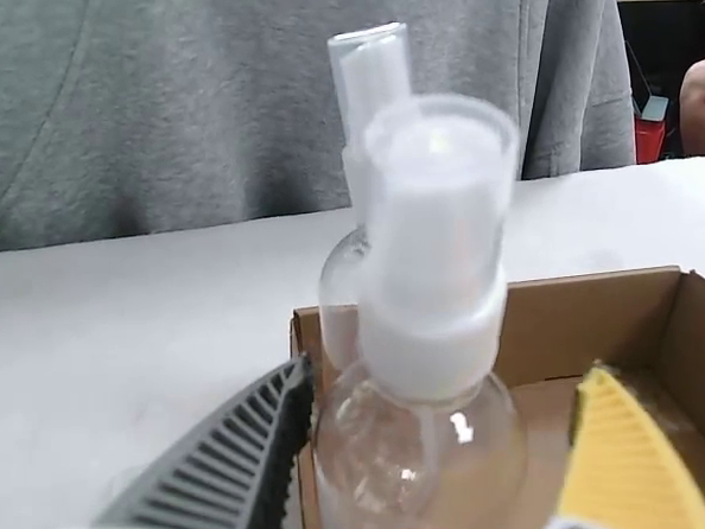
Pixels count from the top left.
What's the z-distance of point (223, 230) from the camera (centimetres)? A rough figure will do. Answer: Around 33 cm.
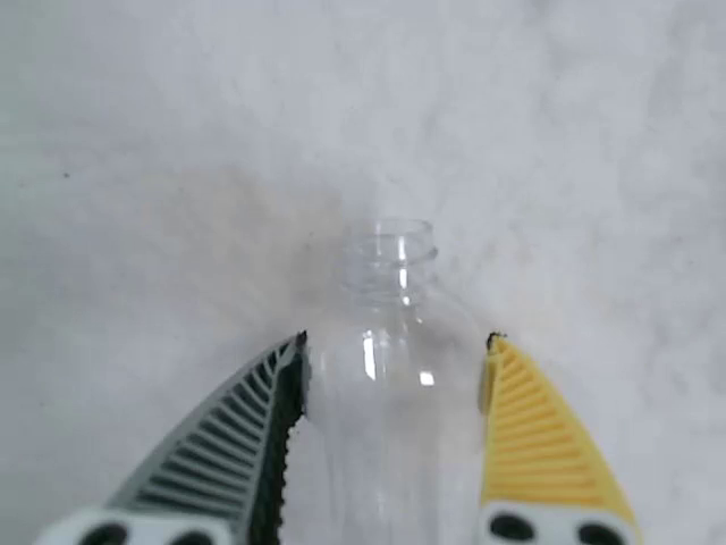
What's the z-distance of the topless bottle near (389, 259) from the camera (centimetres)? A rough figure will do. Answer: Around 13 cm.
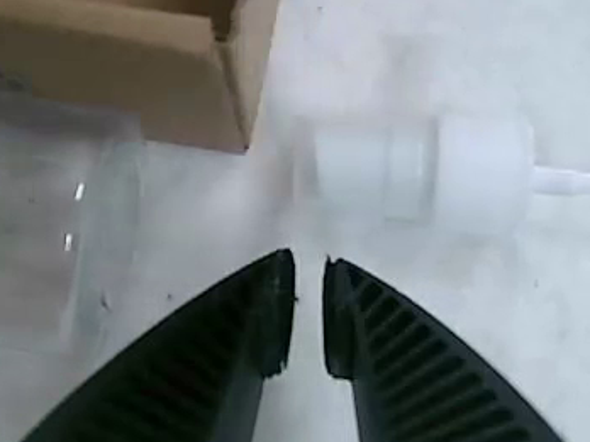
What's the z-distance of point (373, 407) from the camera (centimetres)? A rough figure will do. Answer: Around 10 cm.
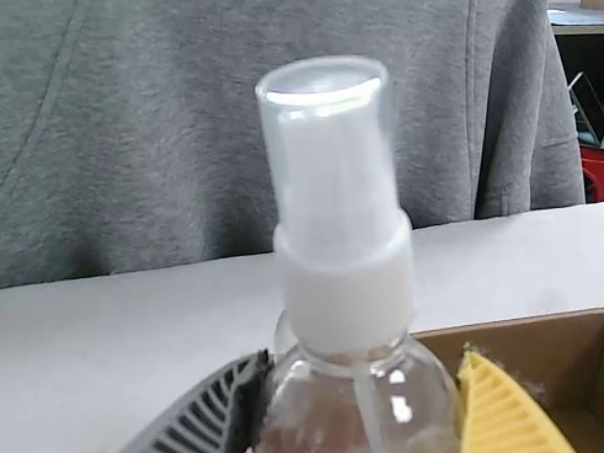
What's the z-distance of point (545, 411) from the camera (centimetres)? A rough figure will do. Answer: Around 24 cm.
